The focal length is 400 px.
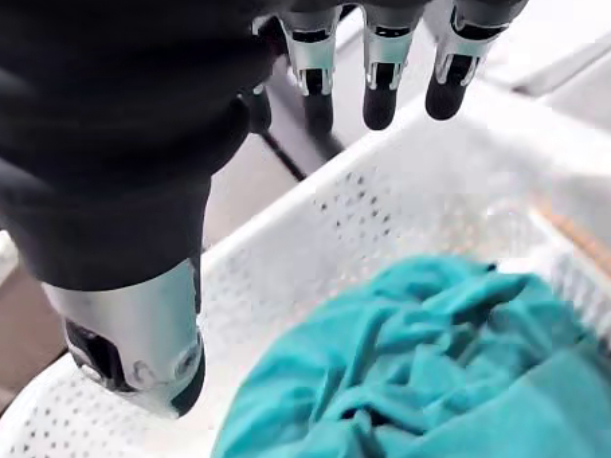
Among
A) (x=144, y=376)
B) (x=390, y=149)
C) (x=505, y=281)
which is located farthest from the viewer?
(x=390, y=149)

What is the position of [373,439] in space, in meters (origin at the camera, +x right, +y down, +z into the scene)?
(0.029, 0.087, 0.171)

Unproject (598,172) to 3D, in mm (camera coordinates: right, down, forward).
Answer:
(107, -21, 141)

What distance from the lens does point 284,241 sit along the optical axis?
0.865 feet

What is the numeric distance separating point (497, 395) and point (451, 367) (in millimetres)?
29

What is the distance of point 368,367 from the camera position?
216mm

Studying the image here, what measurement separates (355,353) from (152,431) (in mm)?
185

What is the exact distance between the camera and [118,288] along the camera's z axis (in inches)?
2.53

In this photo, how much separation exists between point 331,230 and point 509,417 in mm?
148

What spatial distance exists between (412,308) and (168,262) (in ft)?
0.581

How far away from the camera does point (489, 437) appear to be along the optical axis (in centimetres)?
14.6

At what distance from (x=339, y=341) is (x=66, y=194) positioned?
0.205 m

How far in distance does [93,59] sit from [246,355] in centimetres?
27.0

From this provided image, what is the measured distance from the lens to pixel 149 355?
0.234 feet

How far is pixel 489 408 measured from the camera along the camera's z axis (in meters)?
0.152

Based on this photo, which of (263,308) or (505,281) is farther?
(263,308)

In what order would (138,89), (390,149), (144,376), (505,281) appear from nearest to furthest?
(138,89) < (144,376) < (505,281) < (390,149)

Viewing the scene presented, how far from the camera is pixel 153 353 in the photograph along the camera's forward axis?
7.1 centimetres

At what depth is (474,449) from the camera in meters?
0.146

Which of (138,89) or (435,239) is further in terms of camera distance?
(435,239)

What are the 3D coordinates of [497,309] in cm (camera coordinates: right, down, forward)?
(9.0, 3.8, 18.8)

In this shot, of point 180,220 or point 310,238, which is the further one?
point 310,238

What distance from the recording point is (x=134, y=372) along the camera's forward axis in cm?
7.2
